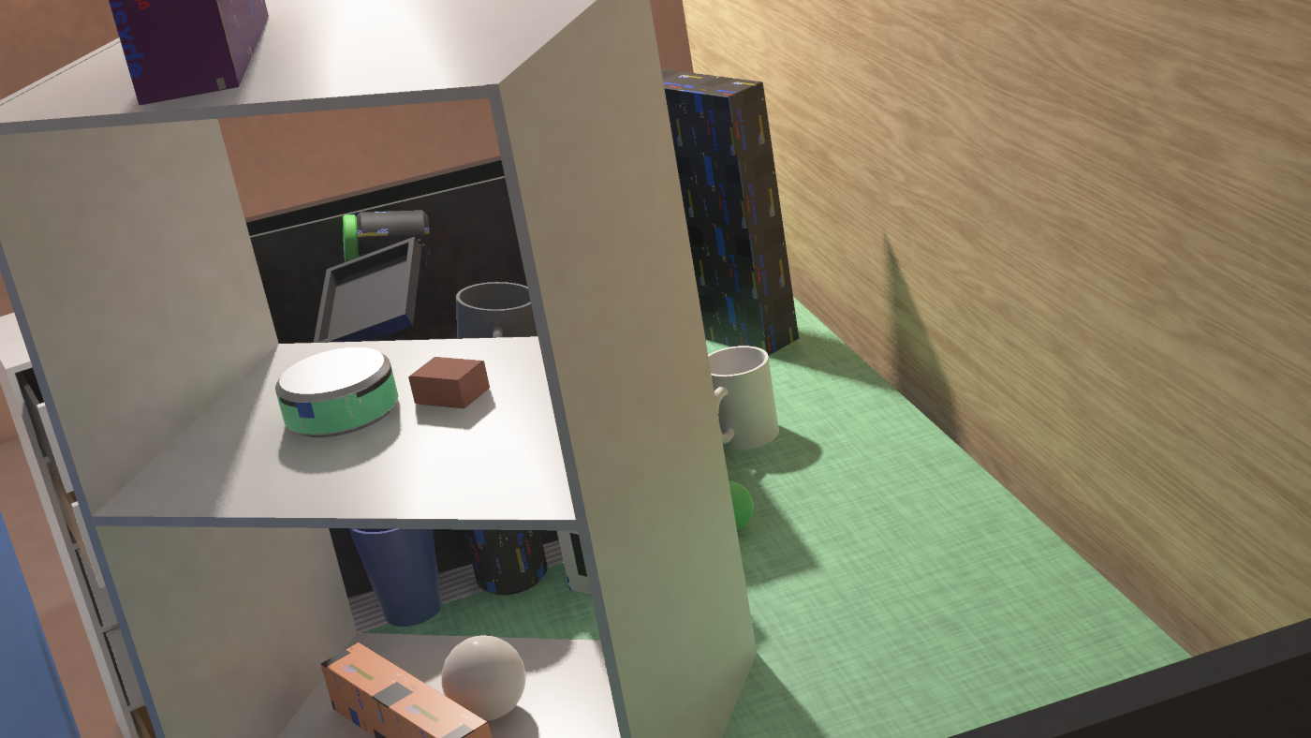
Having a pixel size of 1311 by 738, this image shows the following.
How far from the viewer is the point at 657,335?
1262mm

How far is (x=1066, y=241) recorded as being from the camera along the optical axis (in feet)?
4.844

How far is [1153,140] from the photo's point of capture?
129.7cm

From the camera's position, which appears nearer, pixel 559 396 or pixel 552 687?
pixel 559 396

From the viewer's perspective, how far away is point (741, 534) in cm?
166.0

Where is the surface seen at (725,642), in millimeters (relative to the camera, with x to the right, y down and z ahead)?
(54, 211, 1399)

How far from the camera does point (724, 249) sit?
1984 millimetres

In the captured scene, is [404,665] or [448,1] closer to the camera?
[448,1]

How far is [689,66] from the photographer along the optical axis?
16.789ft

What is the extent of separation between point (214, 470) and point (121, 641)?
180.2 centimetres

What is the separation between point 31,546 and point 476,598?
8.684 feet

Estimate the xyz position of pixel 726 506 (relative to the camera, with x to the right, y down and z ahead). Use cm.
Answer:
(5.5, 10.6, 140.8)

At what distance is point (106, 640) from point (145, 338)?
6.184ft

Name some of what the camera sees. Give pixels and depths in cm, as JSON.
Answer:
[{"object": "block", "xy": [449, 382], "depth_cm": 130.2}, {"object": "cup", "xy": [401, 572], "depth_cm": 157.8}]

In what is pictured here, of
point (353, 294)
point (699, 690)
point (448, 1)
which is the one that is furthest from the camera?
point (353, 294)

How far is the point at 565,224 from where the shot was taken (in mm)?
1102

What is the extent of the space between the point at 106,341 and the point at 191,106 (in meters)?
0.253

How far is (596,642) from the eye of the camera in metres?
1.520
